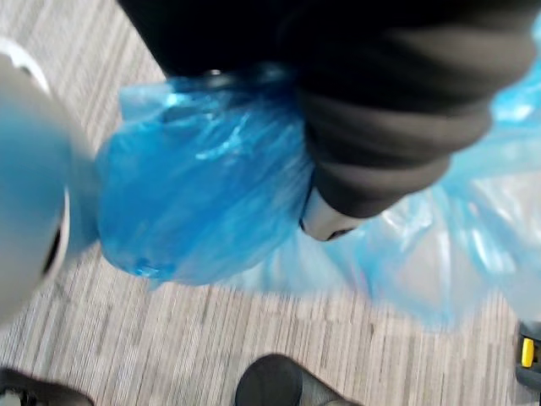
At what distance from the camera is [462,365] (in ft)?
3.37

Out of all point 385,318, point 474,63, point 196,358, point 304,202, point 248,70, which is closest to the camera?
point 474,63

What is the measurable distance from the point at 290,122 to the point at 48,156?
117mm

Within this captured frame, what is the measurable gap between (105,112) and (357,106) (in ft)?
2.03

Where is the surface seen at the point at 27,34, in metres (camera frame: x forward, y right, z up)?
(0.461, -0.465, 0.325)

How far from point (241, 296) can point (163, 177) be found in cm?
58.8

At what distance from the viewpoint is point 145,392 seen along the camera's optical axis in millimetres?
520

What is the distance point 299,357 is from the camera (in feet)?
2.26

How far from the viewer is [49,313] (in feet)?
1.50

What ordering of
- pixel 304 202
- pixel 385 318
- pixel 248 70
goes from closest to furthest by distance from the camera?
pixel 248 70 → pixel 304 202 → pixel 385 318

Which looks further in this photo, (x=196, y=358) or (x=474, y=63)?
(x=196, y=358)

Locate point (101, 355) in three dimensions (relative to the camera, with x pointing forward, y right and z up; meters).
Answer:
(0.490, -0.340, -0.276)

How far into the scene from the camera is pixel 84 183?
0.12 meters

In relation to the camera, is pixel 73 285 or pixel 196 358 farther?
pixel 196 358

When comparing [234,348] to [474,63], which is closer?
[474,63]

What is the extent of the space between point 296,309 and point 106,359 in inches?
16.83

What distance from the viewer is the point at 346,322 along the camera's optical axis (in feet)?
2.52

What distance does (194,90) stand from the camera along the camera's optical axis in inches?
2.72

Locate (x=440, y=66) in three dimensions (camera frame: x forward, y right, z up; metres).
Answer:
(0.036, 0.022, 0.020)

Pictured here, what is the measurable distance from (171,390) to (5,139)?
0.61 m

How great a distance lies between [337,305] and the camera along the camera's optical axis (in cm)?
75.9

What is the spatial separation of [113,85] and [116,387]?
0.60 meters

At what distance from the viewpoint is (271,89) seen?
66 millimetres
